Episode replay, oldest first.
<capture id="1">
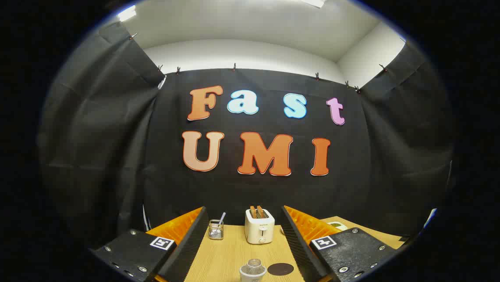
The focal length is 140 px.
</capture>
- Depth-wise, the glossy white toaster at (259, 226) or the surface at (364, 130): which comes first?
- The glossy white toaster at (259, 226).
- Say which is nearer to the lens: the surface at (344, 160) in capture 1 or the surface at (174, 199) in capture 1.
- Pretty sure it's the surface at (174, 199) in capture 1.
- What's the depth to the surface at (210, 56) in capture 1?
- Roughly 1694mm from the viewpoint.
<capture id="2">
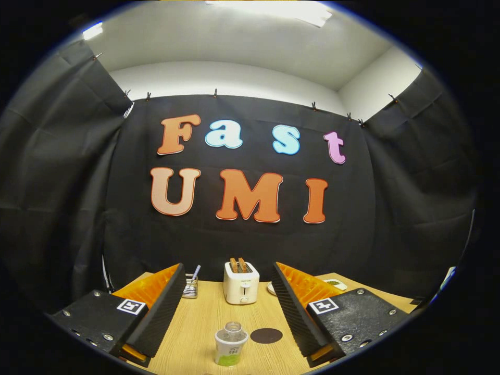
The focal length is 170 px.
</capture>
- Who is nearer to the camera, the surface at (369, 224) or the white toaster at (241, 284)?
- The closer one is the white toaster at (241, 284).
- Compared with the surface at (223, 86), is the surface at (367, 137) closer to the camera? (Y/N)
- Y
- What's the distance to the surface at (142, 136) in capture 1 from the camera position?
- 816mm.
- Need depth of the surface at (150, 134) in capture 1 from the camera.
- Close to 876mm.
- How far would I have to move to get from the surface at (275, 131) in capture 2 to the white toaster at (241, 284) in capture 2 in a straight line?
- About 974mm.
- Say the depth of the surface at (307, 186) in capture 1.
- Estimated at 845mm.
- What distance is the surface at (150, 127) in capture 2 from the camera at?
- It's roughly 924mm from the lens.
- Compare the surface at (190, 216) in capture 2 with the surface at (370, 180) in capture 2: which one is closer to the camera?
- Pretty sure it's the surface at (190, 216) in capture 2.
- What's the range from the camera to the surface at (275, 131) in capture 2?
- Roughly 1034mm.
